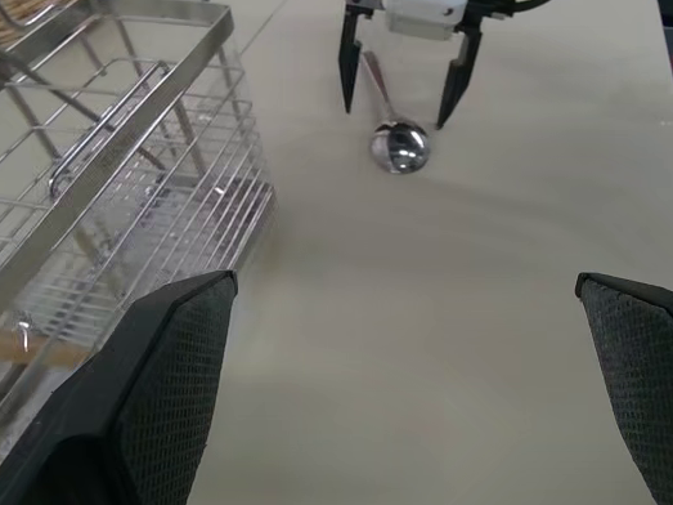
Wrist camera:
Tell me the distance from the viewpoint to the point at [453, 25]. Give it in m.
0.289 metres

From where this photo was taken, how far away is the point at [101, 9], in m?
0.261 metres

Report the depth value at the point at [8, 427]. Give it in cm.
20.3 centimetres

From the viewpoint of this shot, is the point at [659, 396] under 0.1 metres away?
yes

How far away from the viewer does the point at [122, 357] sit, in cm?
6.6 centimetres

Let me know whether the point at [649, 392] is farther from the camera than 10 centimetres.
no

